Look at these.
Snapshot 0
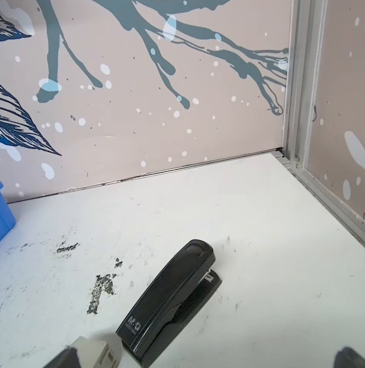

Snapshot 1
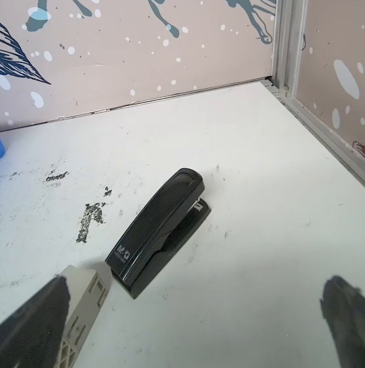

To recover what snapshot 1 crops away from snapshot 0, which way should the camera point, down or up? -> up
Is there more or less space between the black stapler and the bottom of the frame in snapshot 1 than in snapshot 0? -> more
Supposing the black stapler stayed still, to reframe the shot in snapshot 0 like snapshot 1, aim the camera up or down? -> down
